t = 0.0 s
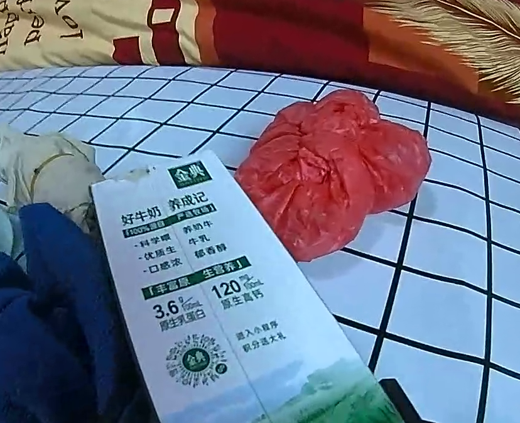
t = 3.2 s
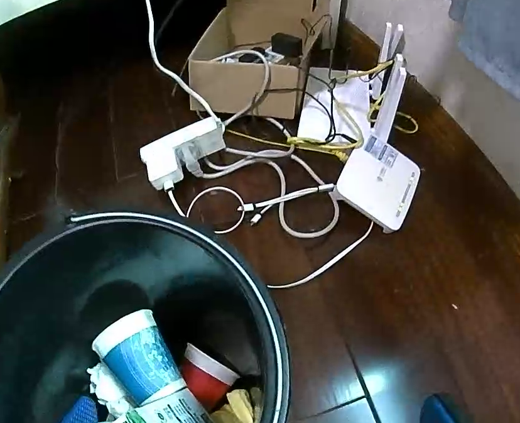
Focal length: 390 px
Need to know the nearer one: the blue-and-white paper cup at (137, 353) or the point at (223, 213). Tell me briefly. Closer: the blue-and-white paper cup at (137, 353)
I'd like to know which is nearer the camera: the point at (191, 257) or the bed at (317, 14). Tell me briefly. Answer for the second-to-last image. The point at (191, 257) is in front.
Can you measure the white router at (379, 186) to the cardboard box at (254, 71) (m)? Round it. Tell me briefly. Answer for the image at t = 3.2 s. Best guess: 0.28 metres.
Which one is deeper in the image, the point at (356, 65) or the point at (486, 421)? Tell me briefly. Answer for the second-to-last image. The point at (356, 65) is the more distant one.
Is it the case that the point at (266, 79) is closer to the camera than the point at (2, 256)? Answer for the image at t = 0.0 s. no
